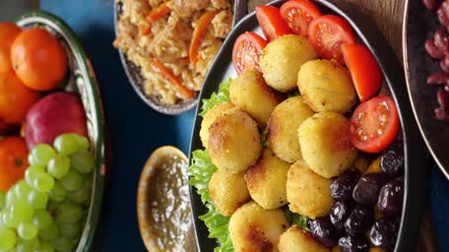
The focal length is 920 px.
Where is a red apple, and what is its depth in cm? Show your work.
Pixel: (54, 118)
Endpoints: (25, 134), (82, 104)
Apparent size = √((82 − 25)² + (134 − 104)²) = 64 px
True size ≈ 6.6 cm
Distance from the camera = focal length × true size / apparent size = 920 × 6.6 / 64 = 94.9 cm
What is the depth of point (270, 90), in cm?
66.2
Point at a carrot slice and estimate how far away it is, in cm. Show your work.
Pixel: (200, 34)
Endpoints: (190, 62), (209, 11)
Apparent size = √((209 − 190)² + (62 − 11)²) = 54 px
True size ≈ 4.8 cm
Distance from the camera = focal length × true size / apparent size = 920 × 4.8 / 54 = 81.8 cm
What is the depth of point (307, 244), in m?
0.63
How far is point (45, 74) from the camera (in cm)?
96.9
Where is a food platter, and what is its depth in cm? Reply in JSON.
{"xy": [96, 142], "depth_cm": 93.0}
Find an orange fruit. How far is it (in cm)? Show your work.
Pixel: (38, 59)
Endpoints: (23, 31), (54, 88)
Apparent size = √((54 − 23)² + (88 − 31)²) = 65 px
True size ≈ 6.9 cm
Distance from the camera = focal length × true size / apparent size = 920 × 6.9 / 65 = 97.7 cm
